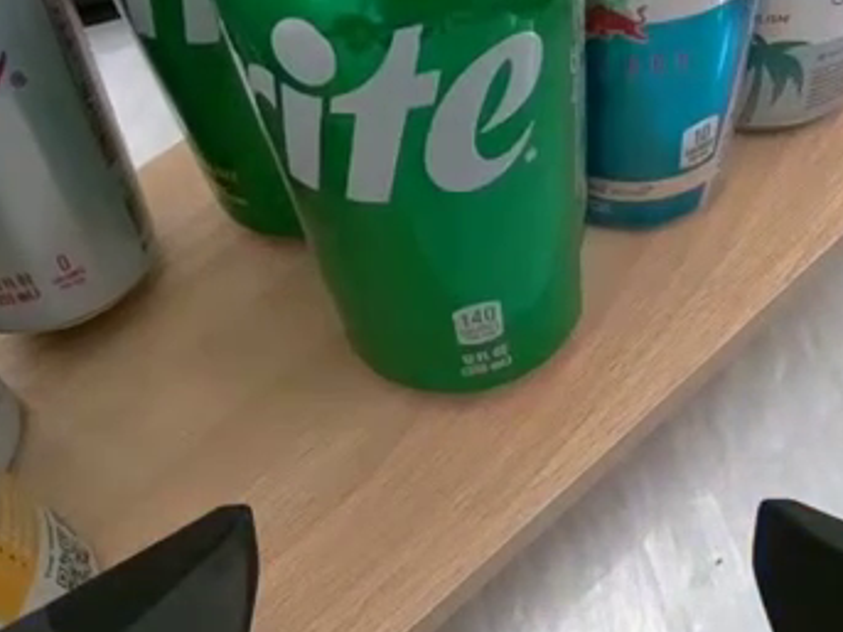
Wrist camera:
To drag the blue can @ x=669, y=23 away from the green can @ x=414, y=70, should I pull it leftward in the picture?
No.
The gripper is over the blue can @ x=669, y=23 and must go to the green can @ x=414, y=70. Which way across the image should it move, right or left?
Left.
